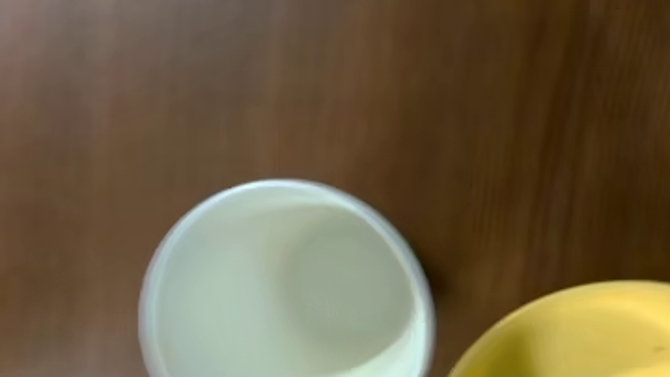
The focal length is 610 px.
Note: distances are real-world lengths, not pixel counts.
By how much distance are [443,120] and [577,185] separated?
5.6 cm

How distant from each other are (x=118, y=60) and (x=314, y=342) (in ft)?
0.476

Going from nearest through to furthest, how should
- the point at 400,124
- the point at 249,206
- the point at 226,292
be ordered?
the point at 249,206 → the point at 226,292 → the point at 400,124

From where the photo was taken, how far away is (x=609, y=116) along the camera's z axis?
8.71 inches

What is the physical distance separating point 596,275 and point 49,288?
22.9 cm

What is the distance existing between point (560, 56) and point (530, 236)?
6.7cm

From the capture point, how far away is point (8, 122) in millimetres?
275

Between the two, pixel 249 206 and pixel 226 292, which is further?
pixel 226 292

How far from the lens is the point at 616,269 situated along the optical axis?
0.717 ft

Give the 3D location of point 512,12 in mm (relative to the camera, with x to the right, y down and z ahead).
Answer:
(67, -66, 230)

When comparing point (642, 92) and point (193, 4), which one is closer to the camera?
point (642, 92)

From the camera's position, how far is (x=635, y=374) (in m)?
0.213

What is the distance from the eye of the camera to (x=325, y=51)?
24.5 centimetres

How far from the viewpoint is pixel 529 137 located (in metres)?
0.227

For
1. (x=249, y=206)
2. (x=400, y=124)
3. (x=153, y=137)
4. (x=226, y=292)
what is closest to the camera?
(x=249, y=206)

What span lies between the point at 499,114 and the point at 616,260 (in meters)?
0.069

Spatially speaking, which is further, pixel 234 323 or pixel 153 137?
pixel 153 137

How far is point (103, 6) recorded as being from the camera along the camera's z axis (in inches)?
10.49

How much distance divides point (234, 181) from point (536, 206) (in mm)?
120

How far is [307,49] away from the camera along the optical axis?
247 millimetres

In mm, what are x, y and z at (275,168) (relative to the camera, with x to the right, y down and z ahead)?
(-24, -8, 248)

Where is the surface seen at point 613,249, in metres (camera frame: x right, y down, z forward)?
(0.103, 0.022, 0.219)

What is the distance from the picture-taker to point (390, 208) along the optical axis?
0.237 meters
